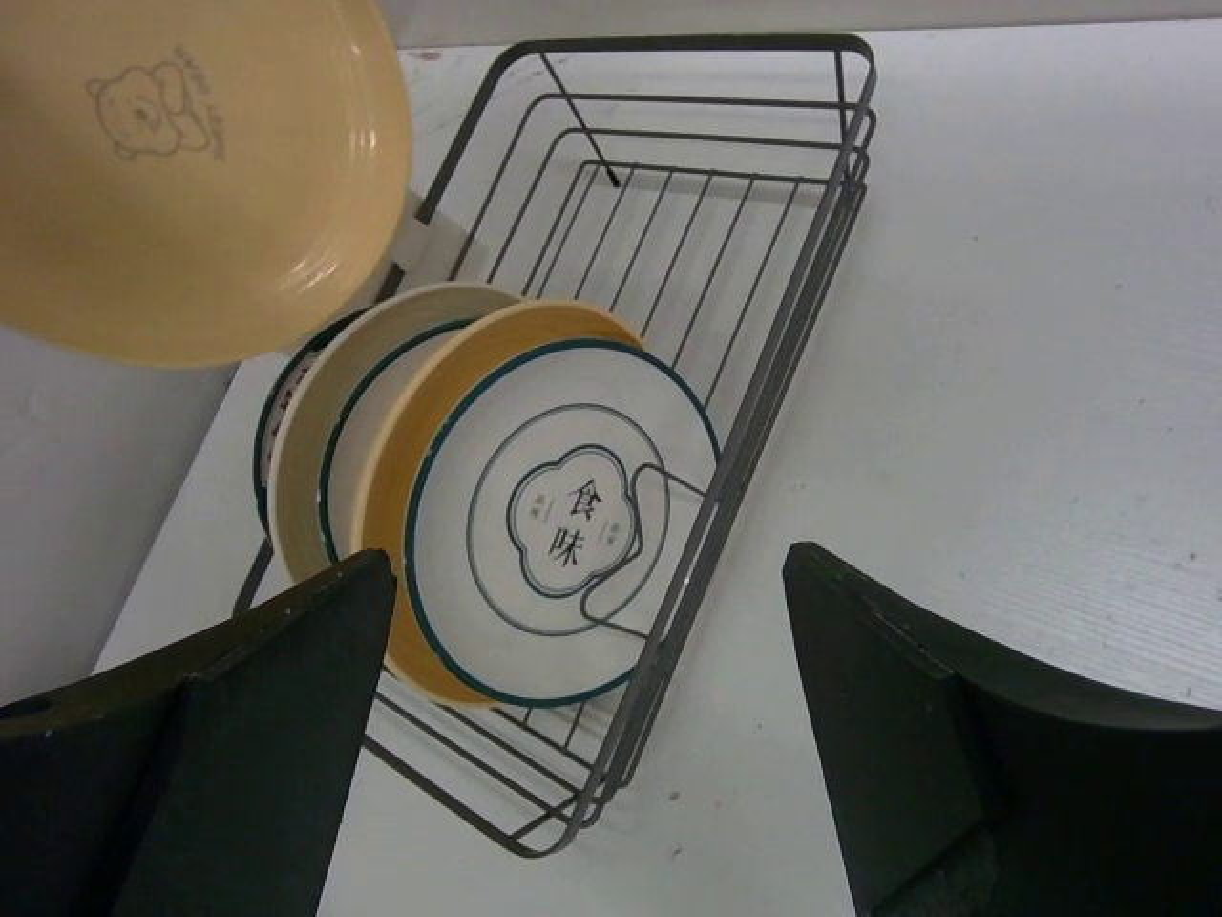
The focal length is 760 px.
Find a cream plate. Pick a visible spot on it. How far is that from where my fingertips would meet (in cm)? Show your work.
Where the fingertips would meet: pixel (588, 561), depth ≈ 14.9 cm
Cream plate: pixel (548, 530), depth ≈ 36.4 cm
Forward = object depth - fingertip depth = 36.4 - 14.9 = 21.5 cm
Right of the fingertips ≈ -2.6 cm
Down from the fingertips ≈ 1.3 cm
Distance = √(forward² + right² + down²) = √(21.5² + (-2.6)² + 1.3²) = 21.7 cm
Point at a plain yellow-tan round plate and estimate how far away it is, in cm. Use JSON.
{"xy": [205, 157], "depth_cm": 32.8}
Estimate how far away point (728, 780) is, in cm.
38.7
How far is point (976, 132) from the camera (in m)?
0.434
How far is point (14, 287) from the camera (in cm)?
28.4
